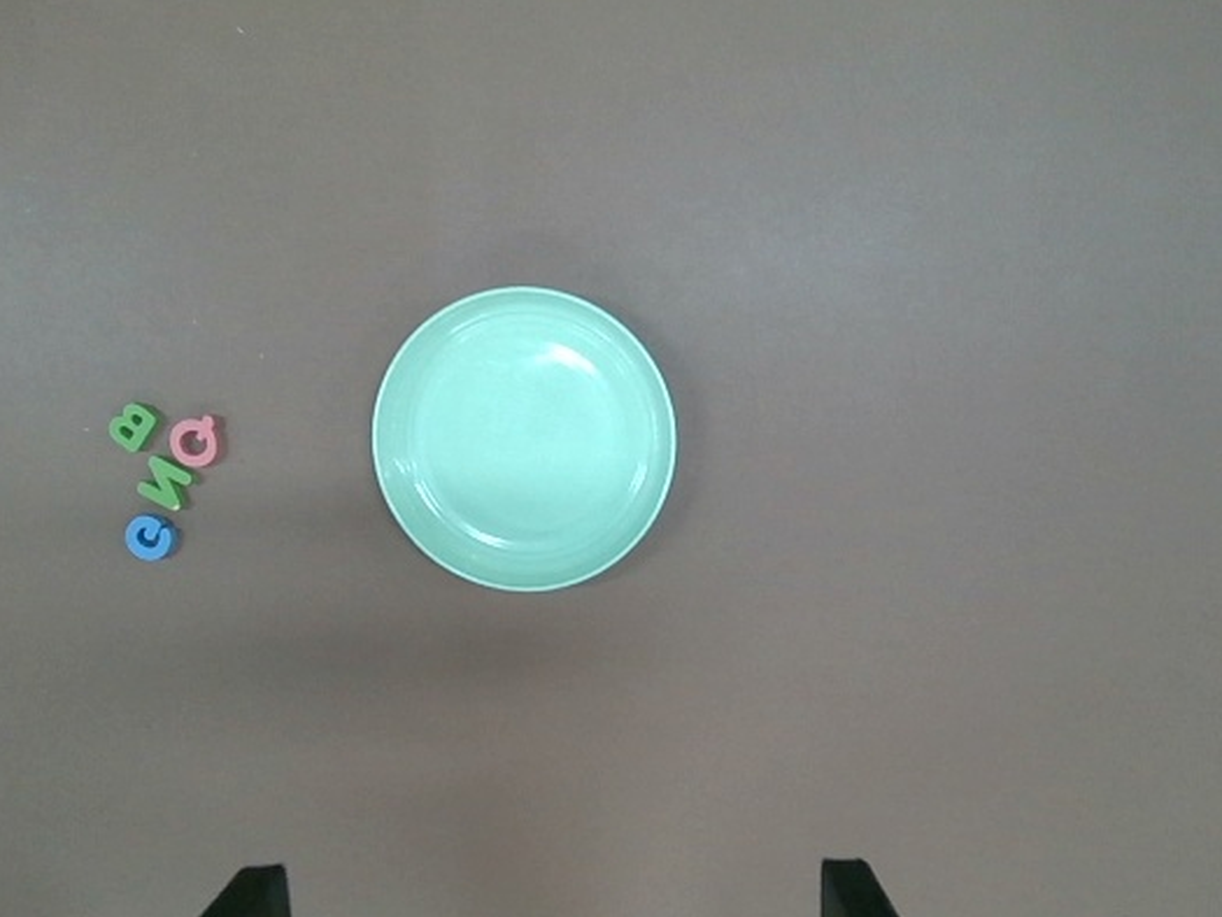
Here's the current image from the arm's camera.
[request] Looking at the picture, what's the actual width of the mint green plate? Use a full sentence.
[reply] The width across the mint green plate works out to 0.197 m.
[request] distance from camera to the mint green plate? Use a full sentence.
[reply] Looking through the camera, the mint green plate is about 0.609 m away.
